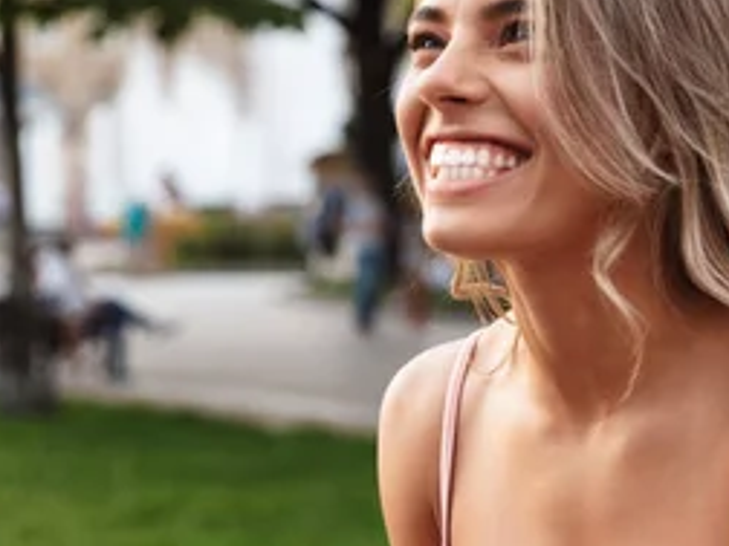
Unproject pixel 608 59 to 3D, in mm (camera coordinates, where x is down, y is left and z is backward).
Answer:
(-181, -207, -2042)

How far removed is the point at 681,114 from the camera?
209 cm

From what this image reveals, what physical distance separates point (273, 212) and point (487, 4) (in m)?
46.9

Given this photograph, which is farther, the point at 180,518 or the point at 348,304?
the point at 348,304

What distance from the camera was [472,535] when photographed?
2.32m

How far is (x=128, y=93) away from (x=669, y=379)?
68.6 meters

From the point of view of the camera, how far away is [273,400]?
682 inches

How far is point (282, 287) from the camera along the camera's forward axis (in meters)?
35.6

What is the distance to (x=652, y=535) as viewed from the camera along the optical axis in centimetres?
218

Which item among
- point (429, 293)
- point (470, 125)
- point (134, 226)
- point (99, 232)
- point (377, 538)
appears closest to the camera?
point (470, 125)

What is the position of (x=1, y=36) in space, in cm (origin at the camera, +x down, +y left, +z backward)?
(-162, 247, -1653)

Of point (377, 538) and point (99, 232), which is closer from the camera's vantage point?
point (377, 538)

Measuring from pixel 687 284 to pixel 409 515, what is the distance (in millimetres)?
403

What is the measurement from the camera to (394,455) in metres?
2.44

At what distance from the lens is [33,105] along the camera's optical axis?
221 feet

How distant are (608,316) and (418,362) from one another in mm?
326

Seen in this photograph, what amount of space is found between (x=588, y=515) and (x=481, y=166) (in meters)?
0.36

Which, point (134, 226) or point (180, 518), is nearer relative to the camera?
point (180, 518)

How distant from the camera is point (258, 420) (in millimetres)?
15689

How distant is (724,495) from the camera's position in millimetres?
2141

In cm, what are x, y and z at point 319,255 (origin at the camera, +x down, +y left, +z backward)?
(-26, 68, -3667)

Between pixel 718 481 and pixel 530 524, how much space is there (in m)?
0.20

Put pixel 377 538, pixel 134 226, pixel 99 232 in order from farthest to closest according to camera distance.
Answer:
pixel 99 232 > pixel 134 226 > pixel 377 538
